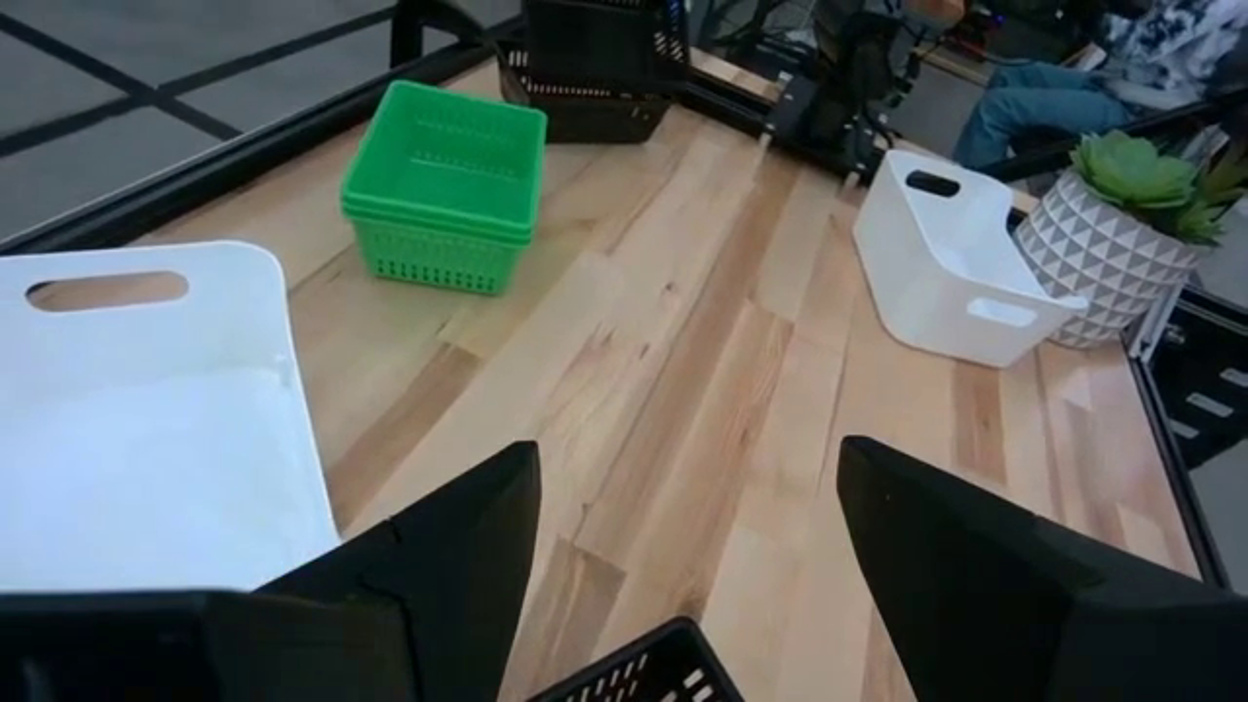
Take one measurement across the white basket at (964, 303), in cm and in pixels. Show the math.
Physical span ~ 21.0 cm
Edge pixels: (883, 165), (1016, 359)
Span in the image = sqrt((1016 - 883)**2 + (359 - 165)**2) = 235 px
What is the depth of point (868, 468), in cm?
9.3
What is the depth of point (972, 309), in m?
0.490
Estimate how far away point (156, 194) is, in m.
0.401
